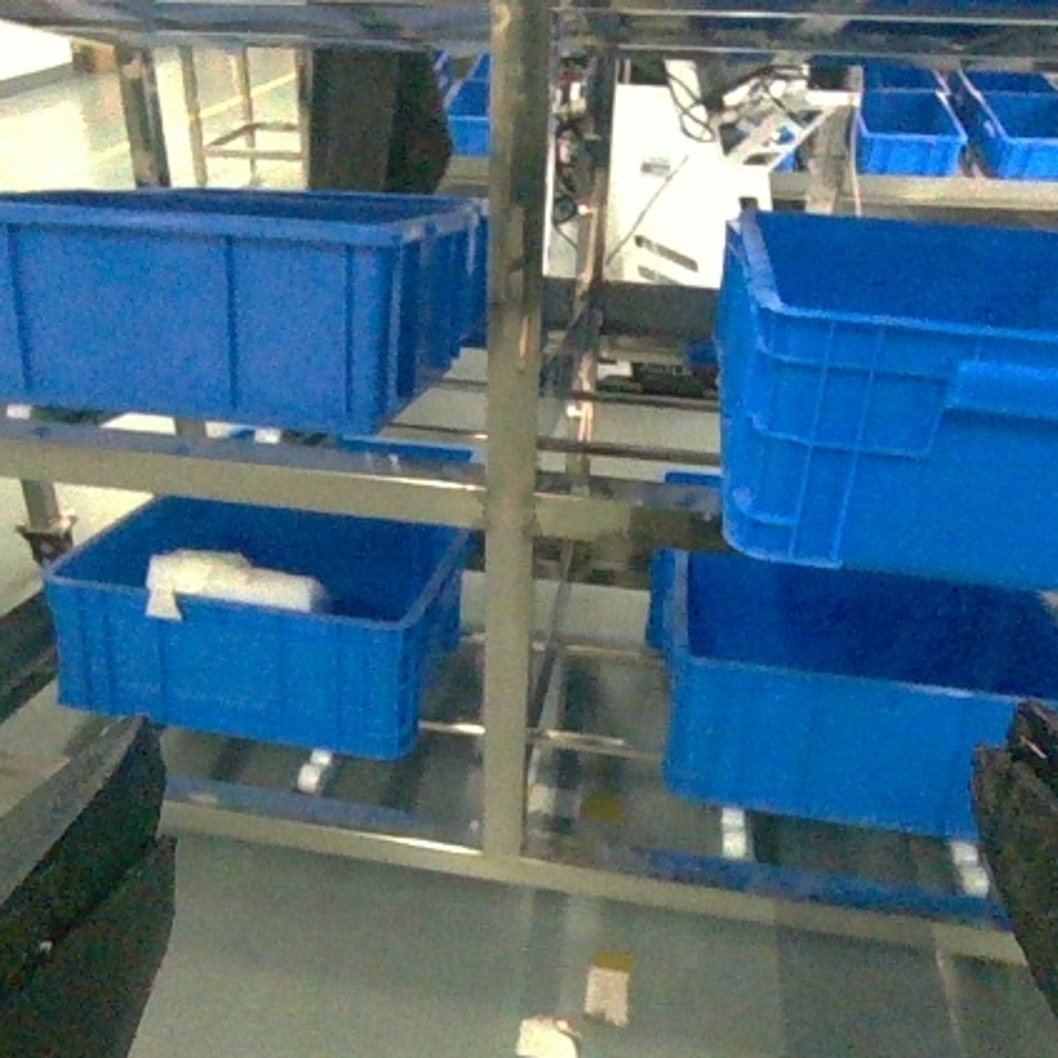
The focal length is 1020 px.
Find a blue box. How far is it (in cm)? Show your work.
Location: (326, 681)
Edge pixels: (48, 600), (448, 647)
Size in the image = sqrt((448 - 48)**2 + (647 - 600)**2) = 403 px
True size ~ 44.8 cm
Depth = focal length * true size / size in the image = 1020 * 44.8 / 403 = 113.4 cm
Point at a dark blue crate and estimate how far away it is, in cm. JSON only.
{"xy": [291, 311], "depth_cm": 82.5}
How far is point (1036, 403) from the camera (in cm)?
56.1
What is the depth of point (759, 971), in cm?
117.8
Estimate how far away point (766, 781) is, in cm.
103.0
